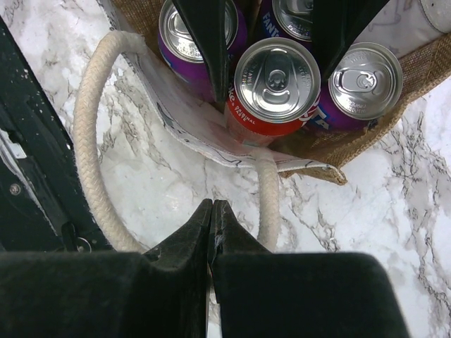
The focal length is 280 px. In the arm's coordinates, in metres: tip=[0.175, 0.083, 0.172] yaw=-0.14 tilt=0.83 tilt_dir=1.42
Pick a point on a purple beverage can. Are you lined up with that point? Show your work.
Purple beverage can: at (362, 89)
Where the gripper would land if it went straight down: (215, 179)
Gap right in the image ≈ 0.103 m
Gap up in the image ≈ 0.072 m
Image right, in the arm's axes = (cos(yaw), sin(yaw)) = (cos(-0.14), sin(-0.14)) = (0.990, -0.140)
Image up, in the arm's axes = (-sin(yaw), cos(yaw)) = (0.140, 0.990)
Move = gap right × image right + gap up × image up = 0.103 × (0.990, -0.140) + 0.072 × (0.140, 0.990) = (0.112, 0.057) m
Goal = tip + move = (0.175, 0.083) + (0.112, 0.057) = (0.287, 0.140) m
Distance to move = √(0.112² + 0.057²) = 0.126 m
Lined up (within 0.02 m)? 0.126 ≥ 0.02, so no
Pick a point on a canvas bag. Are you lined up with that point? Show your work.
Canvas bag: at (430, 61)
Where the gripper would land if it went straight down: (215, 179)
Gap right in the image ≈ 0.140 m
Gap up in the image ≈ 0.087 m
Image right, in the arm's axes = (cos(yaw), sin(yaw)) = (cos(-0.14), sin(-0.14)) = (0.990, -0.140)
Image up, in the arm's axes = (-sin(yaw), cos(yaw)) = (0.140, 0.990)
Move = gap right × image right + gap up × image up = 0.140 × (0.990, -0.140) + 0.087 × (0.140, 0.990) = (0.151, 0.067) m
Goal = tip + move = (0.175, 0.083) + (0.151, 0.067) = (0.326, 0.150) m
Distance to move = √(0.151² + 0.067²) = 0.165 m
Lined up (within 0.02 m)? 0.165 ≥ 0.02, so no
